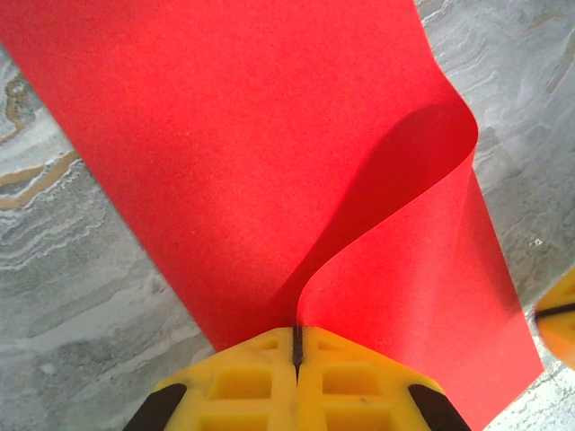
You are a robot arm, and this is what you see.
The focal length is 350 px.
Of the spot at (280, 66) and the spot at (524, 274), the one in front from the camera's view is the spot at (280, 66).
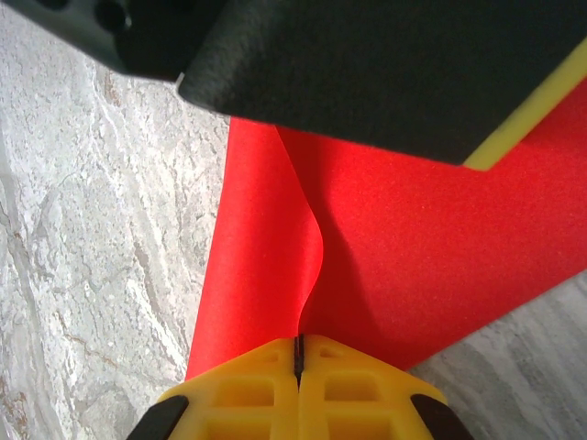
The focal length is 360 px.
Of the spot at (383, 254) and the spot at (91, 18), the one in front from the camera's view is the spot at (91, 18).
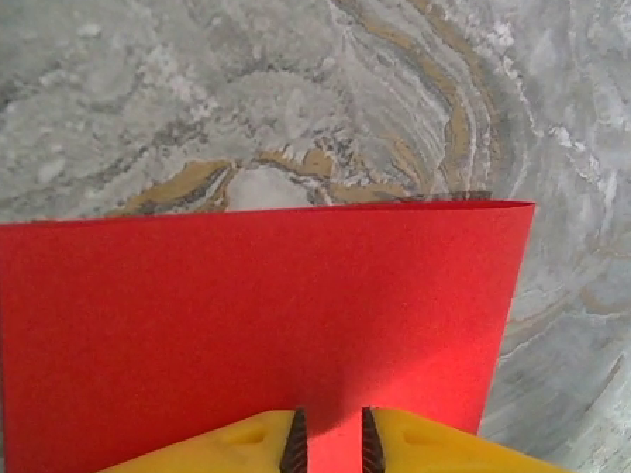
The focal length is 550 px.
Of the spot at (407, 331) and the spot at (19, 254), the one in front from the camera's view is the spot at (19, 254).
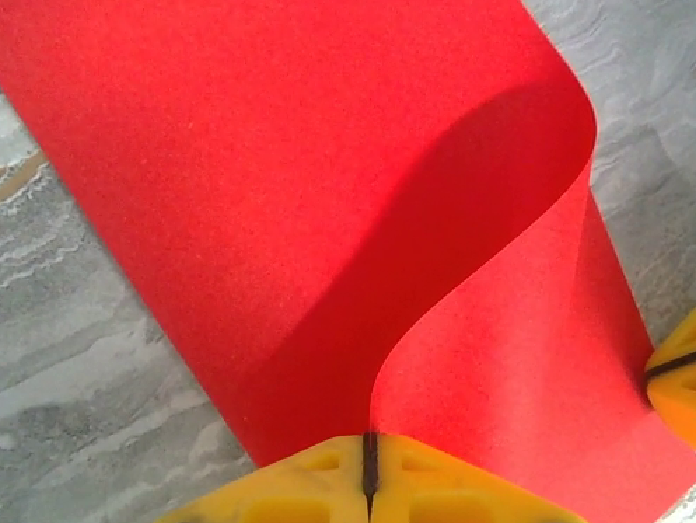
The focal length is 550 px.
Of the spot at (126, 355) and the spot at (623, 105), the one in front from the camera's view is the spot at (126, 355).
